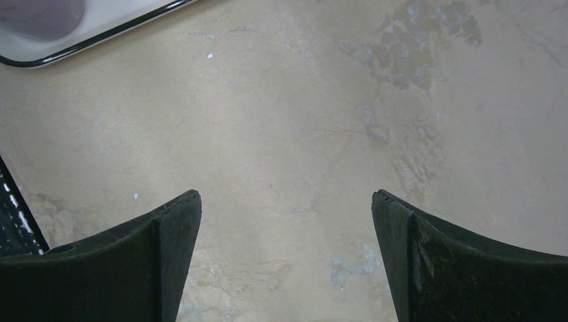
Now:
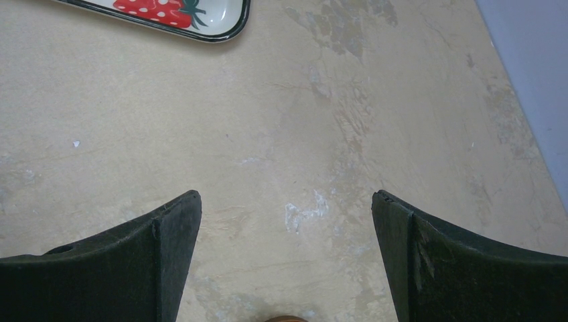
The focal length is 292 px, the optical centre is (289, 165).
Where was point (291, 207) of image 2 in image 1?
[336, 262]
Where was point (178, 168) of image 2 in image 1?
[222, 219]
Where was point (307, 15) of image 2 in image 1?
[364, 47]
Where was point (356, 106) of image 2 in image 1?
[420, 149]
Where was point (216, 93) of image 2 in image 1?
[261, 142]
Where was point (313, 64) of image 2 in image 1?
[368, 103]
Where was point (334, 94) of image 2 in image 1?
[393, 136]
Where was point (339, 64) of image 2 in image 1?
[401, 101]
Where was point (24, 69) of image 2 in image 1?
[97, 130]
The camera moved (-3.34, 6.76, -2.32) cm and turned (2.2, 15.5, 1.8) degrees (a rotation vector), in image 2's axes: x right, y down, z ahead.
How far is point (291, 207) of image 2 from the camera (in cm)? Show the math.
Match in image 1: (336, 262)
Lens distortion: small
Without the rotation = (336, 262) rotated by (-2.2, -15.5, -1.8) degrees = (260, 274)
Shift in y = 274 − 207 = 67 px
Pixels from centre = 274 − 165 = 109 px
Depth = (focal length × move down − pixels from centre × move ahead) / shift = (292 × 6.76 − 109 × (-2.32)) / 67 = (1973.92 − (-252.88)) / 67 = 2226.8 / 67 = 33.2 cm
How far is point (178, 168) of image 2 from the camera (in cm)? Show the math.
Match in image 1: (222, 219)
Lens distortion: small
Without the rotation = (222, 219) rotated by (-2.2, -15.5, -1.8) degrees = (132, 241)
Shift in y = 241 − 168 = 73 px
Pixels from centre = 241 − 165 = 76 px
Depth = (focal length × move down − pixels from centre × move ahead) / shift = (292 × 6.76 − 76 × (-2.32)) / 73 = (1973.92 − (-176.32)) / 73 = 2150.24 / 73 = 29.5 cm
